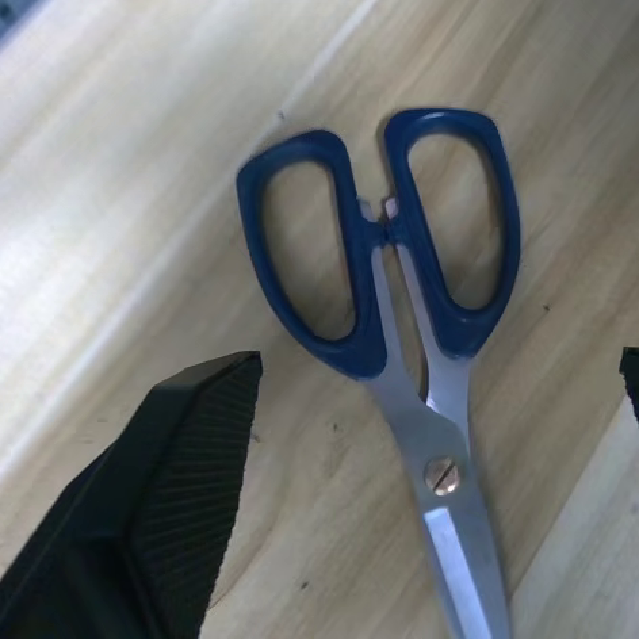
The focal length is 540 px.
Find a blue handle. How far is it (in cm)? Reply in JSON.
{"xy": [462, 328], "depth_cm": 15.5}
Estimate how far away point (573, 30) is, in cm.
18.0
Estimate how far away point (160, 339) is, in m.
0.161
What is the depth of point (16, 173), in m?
0.173
